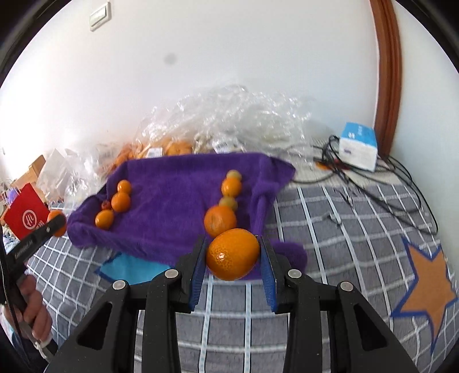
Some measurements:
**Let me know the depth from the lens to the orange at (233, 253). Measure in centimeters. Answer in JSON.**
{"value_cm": 9.9}

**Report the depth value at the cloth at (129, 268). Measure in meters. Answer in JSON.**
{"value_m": 0.201}

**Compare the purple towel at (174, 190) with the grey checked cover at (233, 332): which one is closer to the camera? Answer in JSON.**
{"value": "grey checked cover"}

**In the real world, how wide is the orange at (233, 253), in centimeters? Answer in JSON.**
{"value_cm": 3.0}

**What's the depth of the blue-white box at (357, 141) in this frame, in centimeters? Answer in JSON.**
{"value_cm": 27.9}

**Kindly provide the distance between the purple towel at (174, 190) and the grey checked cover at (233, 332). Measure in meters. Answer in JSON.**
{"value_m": 0.247}

